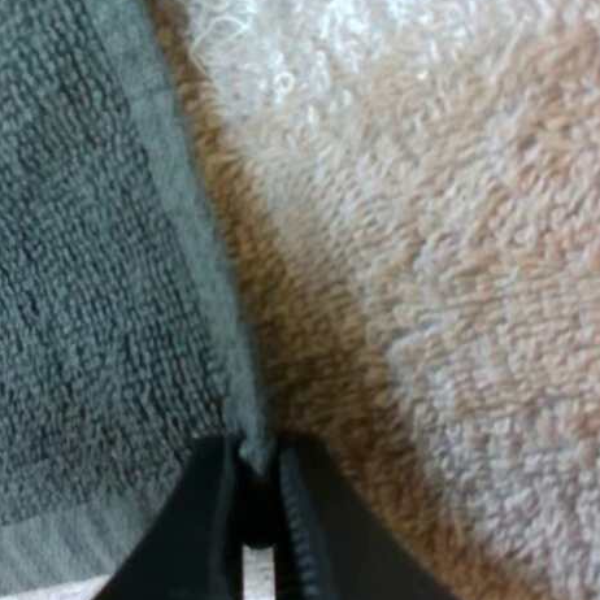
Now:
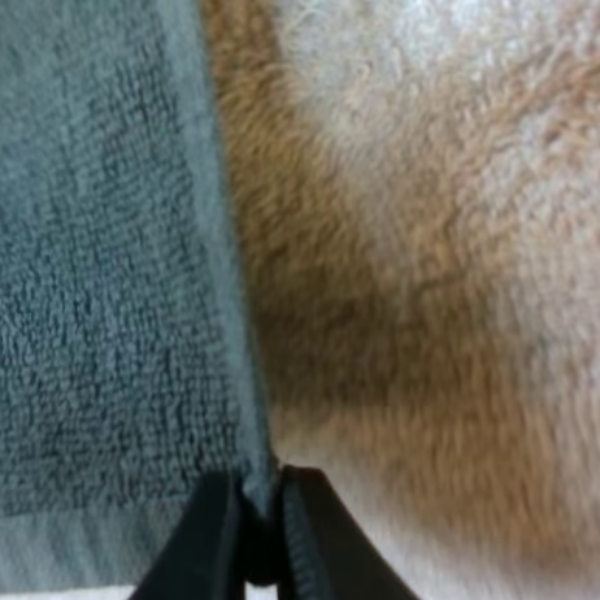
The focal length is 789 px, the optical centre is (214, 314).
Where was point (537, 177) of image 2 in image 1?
[513, 194]
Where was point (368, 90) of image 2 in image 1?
[297, 104]
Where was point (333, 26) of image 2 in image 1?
[249, 33]
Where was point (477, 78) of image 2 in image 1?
[424, 78]
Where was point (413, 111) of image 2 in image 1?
[353, 124]
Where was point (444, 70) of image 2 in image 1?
[383, 72]
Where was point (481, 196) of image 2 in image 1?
[447, 222]
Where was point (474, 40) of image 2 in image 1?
[415, 32]
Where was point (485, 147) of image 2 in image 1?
[445, 162]
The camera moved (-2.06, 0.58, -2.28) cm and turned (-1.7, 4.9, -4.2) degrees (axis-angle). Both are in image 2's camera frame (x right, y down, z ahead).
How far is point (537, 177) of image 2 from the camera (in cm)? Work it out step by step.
In image 1: (513, 194)
Lens distortion: small
Corrected for the turn = (513, 194) rotated by (1.7, -4.9, 4.2) degrees = (448, 193)
Disparity in x = 448 - 537 = -89 px
Pixels from centre = 448 - 214 = 234 px
Depth = (focal length · move right - pixels from centre · move ahead) / disparity = (789 · (-2.06) - 234 · (-2.28)) / (-89) = (-1625.34 - (-533.52)) / (-89) = -1091.82 / (-89) = 12.3 cm
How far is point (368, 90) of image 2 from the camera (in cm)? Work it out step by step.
In image 1: (297, 104)
Lens distortion: small
Corrected for the turn = (297, 104) rotated by (1.7, -4.9, 4.2) degrees = (246, 84)
Disparity in x = 246 - 368 = -122 px
Pixels from centre = 246 - 214 = 32 px
Depth = (focal length · move right - pixels from centre · move ahead) / disparity = (789 · (-2.06) - 32 · (-2.28)) / (-122) = (-1625.34 - (-72.96)) / (-122) = -1552.38 / (-122) = 12.7 cm
